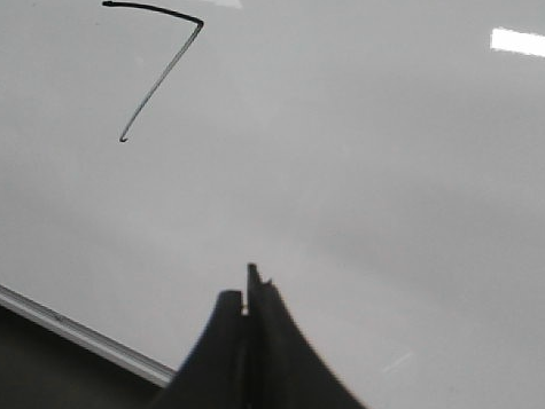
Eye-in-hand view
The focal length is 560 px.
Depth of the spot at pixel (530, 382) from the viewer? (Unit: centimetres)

33.4

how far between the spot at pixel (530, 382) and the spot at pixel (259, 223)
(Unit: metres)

0.183

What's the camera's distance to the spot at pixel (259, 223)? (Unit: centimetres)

38.6

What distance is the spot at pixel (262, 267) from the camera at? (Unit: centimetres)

39.0

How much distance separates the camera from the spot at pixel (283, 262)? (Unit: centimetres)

38.4

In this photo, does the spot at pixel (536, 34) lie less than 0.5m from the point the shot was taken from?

Yes.

